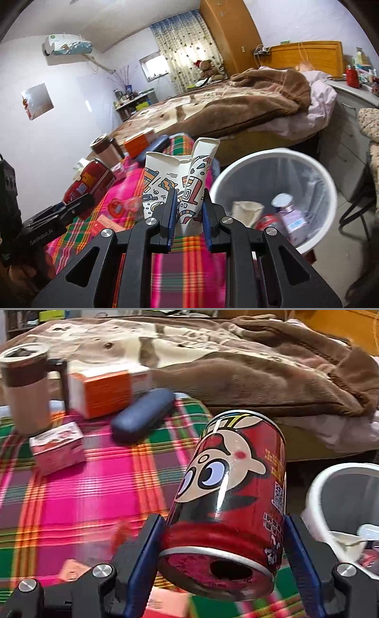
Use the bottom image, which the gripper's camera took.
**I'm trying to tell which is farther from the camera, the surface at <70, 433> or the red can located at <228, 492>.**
That would be the surface at <70, 433>.

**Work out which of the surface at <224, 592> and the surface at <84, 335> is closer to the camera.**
Looks like the surface at <224, 592>.

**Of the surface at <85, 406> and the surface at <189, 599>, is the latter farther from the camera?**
no

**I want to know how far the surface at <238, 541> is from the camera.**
The depth is 9.1 cm.

